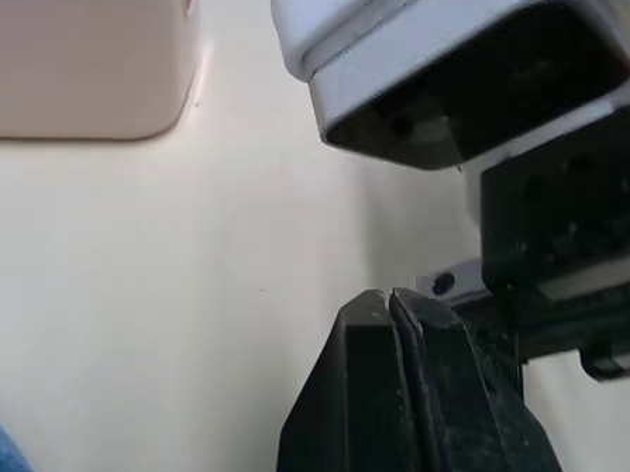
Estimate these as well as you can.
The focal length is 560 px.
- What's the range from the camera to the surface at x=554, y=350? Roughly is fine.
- ~124 millimeters
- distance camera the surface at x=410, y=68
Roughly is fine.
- ~77 millimeters
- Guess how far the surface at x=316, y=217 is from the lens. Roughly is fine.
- ~259 millimeters
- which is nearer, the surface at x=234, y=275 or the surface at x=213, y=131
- the surface at x=234, y=275
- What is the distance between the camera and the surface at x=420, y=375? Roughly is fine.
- ~67 millimeters
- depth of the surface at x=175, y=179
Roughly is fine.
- ~277 millimeters
